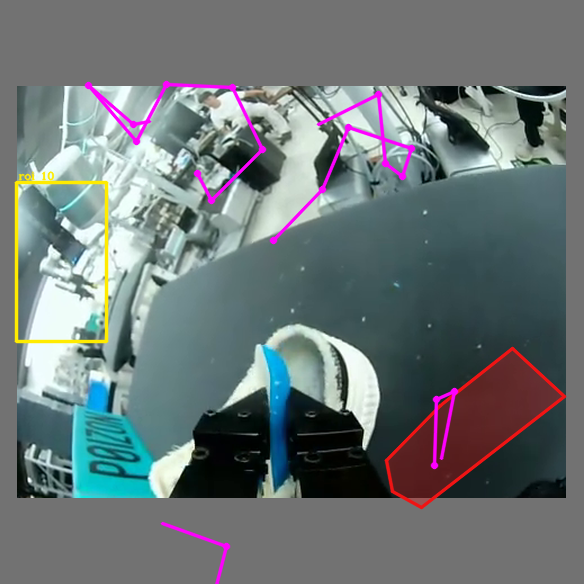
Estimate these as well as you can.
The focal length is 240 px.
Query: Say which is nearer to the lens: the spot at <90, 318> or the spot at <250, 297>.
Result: I'd say the spot at <250, 297>.
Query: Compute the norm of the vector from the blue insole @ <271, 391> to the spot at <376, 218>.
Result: Best guess: 170mm.
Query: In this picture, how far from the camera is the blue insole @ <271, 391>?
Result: Roughly 100mm from the viewpoint.
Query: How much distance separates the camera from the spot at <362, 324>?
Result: Roughly 169mm from the viewpoint.
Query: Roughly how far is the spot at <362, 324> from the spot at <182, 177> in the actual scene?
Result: Just about 2570mm.
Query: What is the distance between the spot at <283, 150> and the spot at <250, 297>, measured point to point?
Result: approx 2547mm
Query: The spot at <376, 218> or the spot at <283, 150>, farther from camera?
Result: That would be the spot at <283, 150>.
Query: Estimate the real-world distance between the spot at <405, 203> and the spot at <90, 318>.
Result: About 4904mm apart.
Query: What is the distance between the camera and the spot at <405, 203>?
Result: It's 181mm away.
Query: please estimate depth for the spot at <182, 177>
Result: 2098mm, roughly.
